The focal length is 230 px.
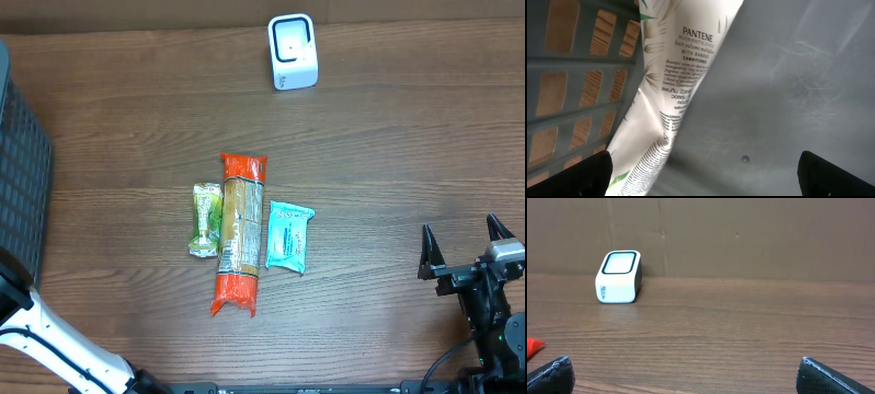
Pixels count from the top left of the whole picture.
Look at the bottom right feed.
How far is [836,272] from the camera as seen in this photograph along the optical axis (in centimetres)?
61.0

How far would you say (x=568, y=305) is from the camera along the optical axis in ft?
1.709

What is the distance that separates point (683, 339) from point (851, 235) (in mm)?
471

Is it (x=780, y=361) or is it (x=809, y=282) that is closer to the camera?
(x=780, y=361)

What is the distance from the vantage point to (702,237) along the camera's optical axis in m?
0.607

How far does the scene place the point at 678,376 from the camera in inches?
13.37

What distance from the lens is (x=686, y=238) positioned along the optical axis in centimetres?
61.1

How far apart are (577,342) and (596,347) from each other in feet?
0.136

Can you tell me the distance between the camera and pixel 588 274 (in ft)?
2.267

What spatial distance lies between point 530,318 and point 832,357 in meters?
0.577

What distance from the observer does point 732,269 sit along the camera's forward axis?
636 mm

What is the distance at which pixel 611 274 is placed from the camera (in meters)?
0.518

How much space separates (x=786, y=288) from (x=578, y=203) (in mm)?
596

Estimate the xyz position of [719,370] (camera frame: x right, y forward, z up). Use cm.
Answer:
(2.7, 35.1, -10.9)

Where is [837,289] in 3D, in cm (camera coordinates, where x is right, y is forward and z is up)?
(32.9, 58.3, 1.6)

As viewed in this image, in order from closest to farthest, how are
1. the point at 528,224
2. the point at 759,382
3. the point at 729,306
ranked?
the point at 759,382, the point at 729,306, the point at 528,224

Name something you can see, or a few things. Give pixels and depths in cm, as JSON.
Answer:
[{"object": "cardboard wall", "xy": [744, 215], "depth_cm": 57.1}]
